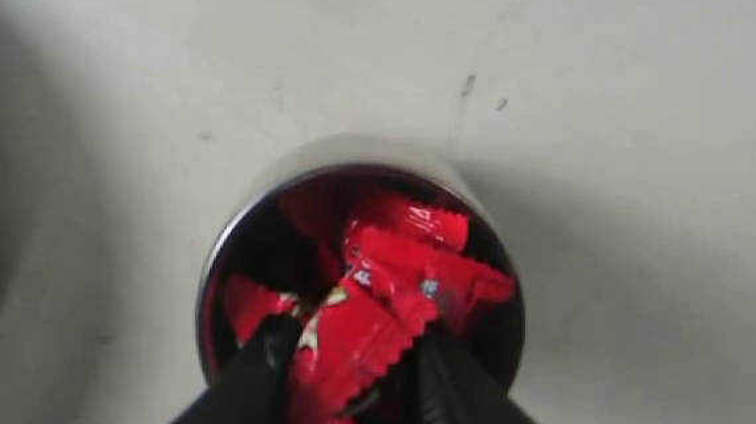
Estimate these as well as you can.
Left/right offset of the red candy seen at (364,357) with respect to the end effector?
My estimate is 0.1 cm right.

